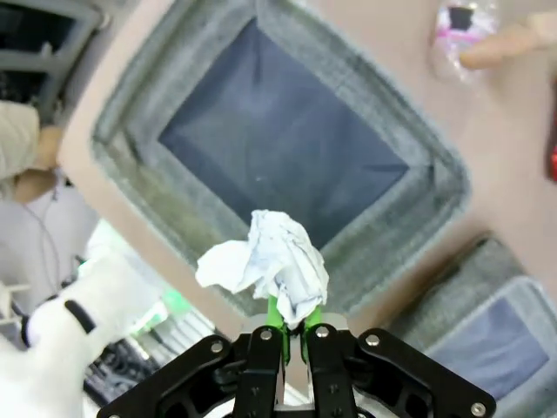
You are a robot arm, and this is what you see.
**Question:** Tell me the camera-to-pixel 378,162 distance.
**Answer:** 28.4 centimetres

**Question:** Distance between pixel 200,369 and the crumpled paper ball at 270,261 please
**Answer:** 5.4 centimetres

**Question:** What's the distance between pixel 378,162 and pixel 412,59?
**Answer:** 10.7 centimetres

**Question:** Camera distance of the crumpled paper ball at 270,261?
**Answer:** 13.1 centimetres

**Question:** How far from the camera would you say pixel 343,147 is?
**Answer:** 28.8 centimetres

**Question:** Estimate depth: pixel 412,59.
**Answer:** 25.7 centimetres

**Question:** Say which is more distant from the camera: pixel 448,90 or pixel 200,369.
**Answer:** pixel 448,90

